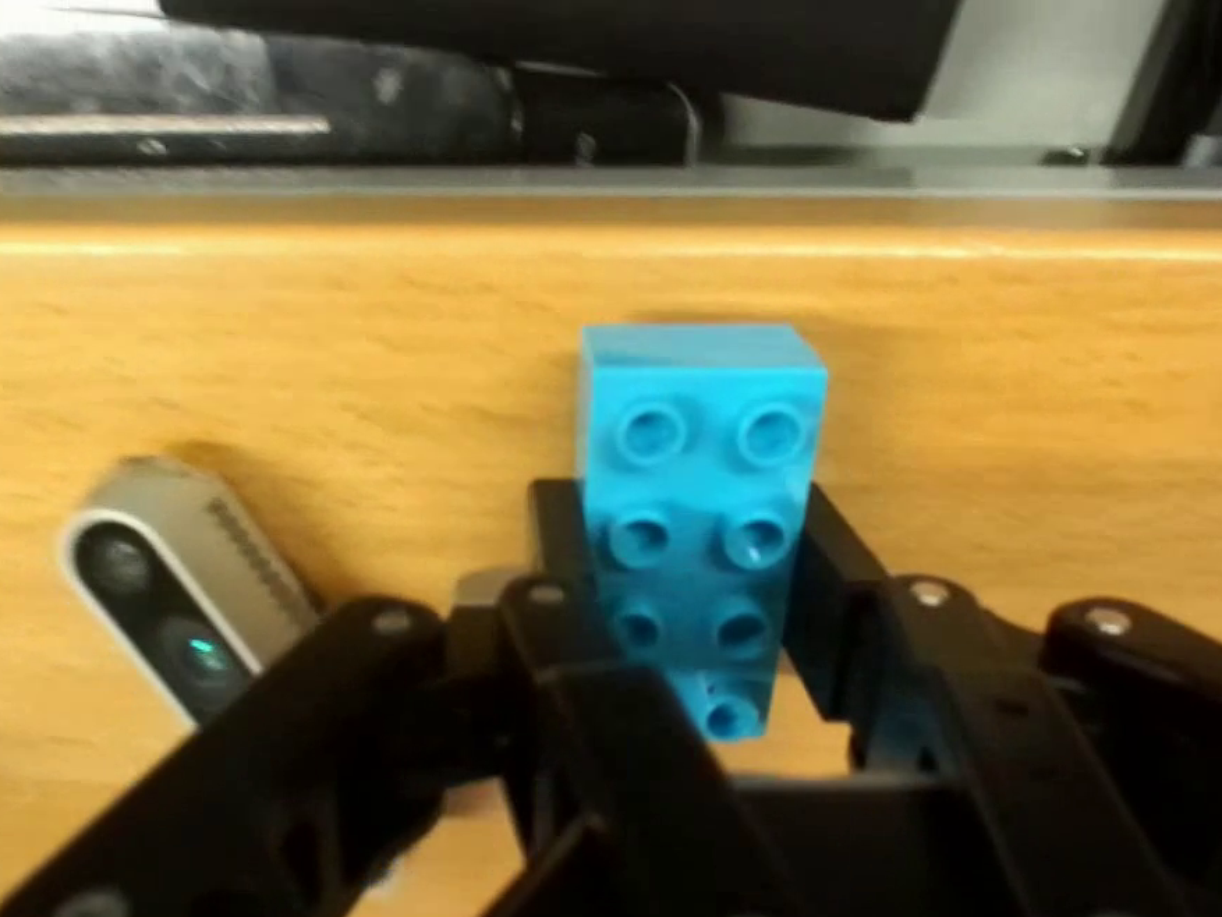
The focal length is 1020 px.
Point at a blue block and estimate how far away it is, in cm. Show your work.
Location: (700, 392)
Edge pixels: (586, 525), (799, 535)
Span in the image = √((799 - 586)² + (535 - 525)²) = 213 px
Physical span ≈ 3.0 cm
Depth = focal length × physical span / span in the image = 1020 × 3.0 / 213 = 14.4 cm
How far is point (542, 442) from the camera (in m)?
0.17
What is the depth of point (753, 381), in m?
0.14
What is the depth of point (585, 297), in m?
0.16
